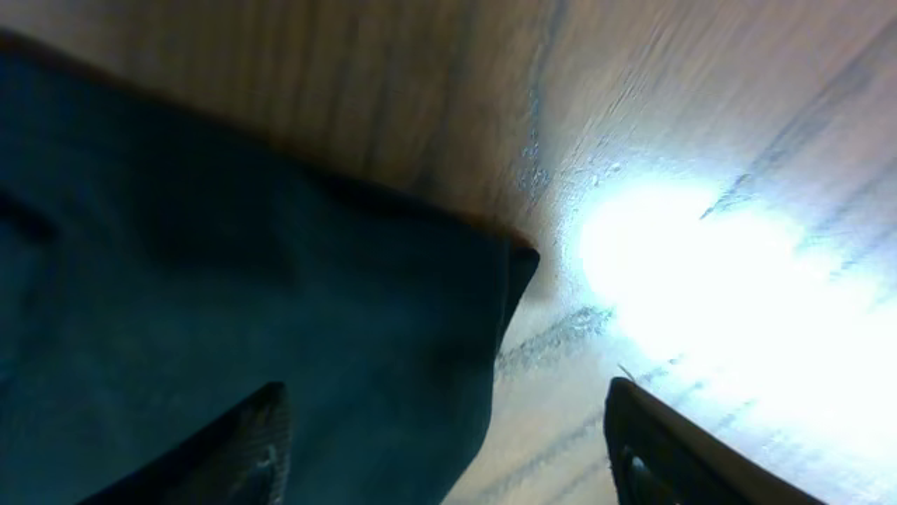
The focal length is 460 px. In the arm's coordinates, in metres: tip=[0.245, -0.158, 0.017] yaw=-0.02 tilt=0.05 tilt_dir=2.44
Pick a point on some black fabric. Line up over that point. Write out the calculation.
Black fabric: at (216, 272)
Where the gripper would land: (448, 346)
Error right in the image ≈ -0.059 m
Error up in the image ≈ 0.019 m
Image right, in the arm's axes = (cos(yaw), sin(yaw)) = (cos(-0.02), sin(-0.02)) = (1.000, -0.020)
Image up, in the arm's axes = (-sin(yaw), cos(yaw)) = (0.020, 1.000)
Move = error right * image right + error up * image up = -0.059 * (1.000, -0.020) + 0.019 * (0.020, 1.000) = (-0.059, 0.020) m
New position = tip + move = (0.245, -0.158) + (-0.059, 0.020) = (0.186, -0.138) m
Length of the move = sqrt((-0.059)^2 + 0.020^2) = 0.062 m
Lined up before moving (within 0.02 m)? 0.062 >= 0.02, so no
